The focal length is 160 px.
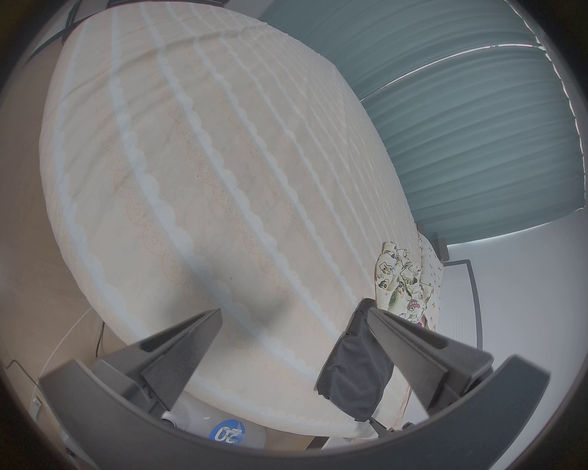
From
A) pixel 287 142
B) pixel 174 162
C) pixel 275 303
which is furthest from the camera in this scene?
pixel 287 142

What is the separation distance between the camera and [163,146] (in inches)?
4.54

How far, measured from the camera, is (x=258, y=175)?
18.8 centimetres

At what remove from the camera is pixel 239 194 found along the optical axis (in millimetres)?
166

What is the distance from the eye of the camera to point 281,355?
15.7 cm

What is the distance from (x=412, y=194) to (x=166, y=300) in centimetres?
180.0

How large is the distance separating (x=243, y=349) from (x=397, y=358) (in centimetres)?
13.6

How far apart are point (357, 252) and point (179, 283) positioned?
0.308m

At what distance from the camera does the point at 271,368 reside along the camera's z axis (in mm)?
145

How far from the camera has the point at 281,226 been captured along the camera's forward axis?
0.197m

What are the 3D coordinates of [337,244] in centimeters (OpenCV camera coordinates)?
(7.8, 1.6, 27.1)

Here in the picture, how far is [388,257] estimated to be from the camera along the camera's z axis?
38.1 cm

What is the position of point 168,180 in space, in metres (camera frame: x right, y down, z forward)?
(-0.111, -0.049, 0.117)

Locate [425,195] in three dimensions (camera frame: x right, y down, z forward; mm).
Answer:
(1272, -382, 1222)

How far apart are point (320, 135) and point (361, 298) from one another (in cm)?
36.3

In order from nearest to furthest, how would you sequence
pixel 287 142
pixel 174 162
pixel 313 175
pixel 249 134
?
pixel 174 162
pixel 249 134
pixel 287 142
pixel 313 175

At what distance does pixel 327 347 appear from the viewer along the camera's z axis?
0.209 metres

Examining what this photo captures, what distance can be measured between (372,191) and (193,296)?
52.8cm

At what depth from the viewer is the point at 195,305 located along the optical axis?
11.5cm

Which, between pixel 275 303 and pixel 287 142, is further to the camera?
pixel 287 142

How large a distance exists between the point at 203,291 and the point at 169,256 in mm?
42

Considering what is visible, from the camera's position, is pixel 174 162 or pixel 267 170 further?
pixel 267 170
